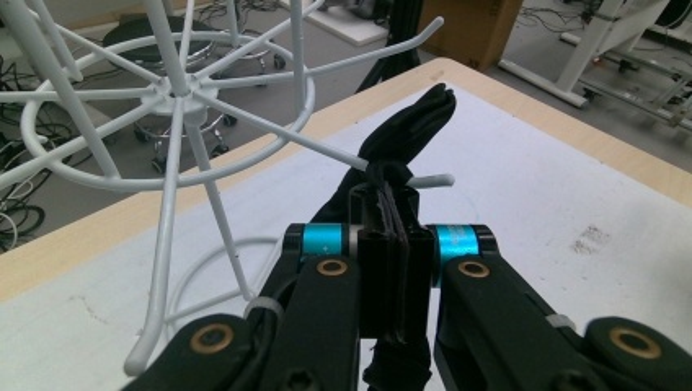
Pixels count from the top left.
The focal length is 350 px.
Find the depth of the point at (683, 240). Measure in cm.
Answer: About 37.1 centimeters
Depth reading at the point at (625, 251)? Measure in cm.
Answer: About 35.5 centimeters
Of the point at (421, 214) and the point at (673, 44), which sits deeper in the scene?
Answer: The point at (673, 44)
